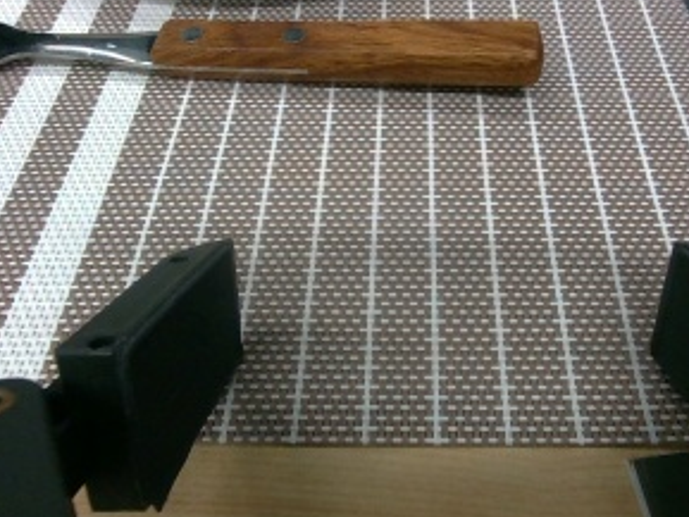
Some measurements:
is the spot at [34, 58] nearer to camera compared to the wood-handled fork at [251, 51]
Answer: No.
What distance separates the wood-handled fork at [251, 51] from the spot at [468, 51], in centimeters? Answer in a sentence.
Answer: The direct distance between the wood-handled fork at [251, 51] and the spot at [468, 51] works out to 5.3 cm.
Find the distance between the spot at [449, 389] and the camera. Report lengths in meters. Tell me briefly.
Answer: The depth of the spot at [449, 389] is 0.095 m.
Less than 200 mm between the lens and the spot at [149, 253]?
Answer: Yes.
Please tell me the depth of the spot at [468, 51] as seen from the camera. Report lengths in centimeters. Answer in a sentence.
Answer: Seen from the camera, the spot at [468, 51] lies at a depth of 12.0 cm.
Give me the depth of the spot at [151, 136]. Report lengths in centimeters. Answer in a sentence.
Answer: The range from the camera to the spot at [151, 136] is 13.3 cm.
